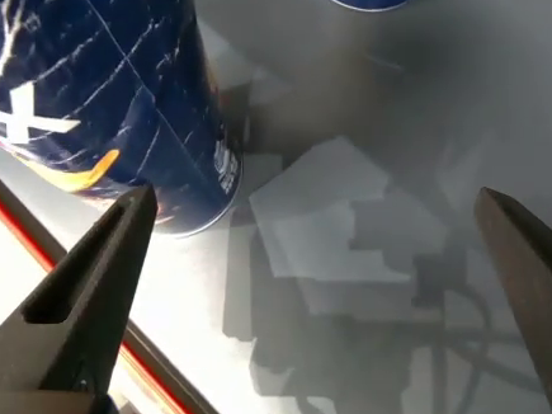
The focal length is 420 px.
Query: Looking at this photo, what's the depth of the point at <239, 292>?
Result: I'd say 20.8 cm.
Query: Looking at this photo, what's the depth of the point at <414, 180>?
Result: I'd say 22.3 cm.
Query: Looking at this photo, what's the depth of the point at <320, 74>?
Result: I'd say 23.7 cm.
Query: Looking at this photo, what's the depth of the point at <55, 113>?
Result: I'd say 9.3 cm.
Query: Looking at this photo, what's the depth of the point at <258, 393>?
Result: I'd say 19.6 cm.
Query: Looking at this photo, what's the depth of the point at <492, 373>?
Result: I'd say 19.6 cm.
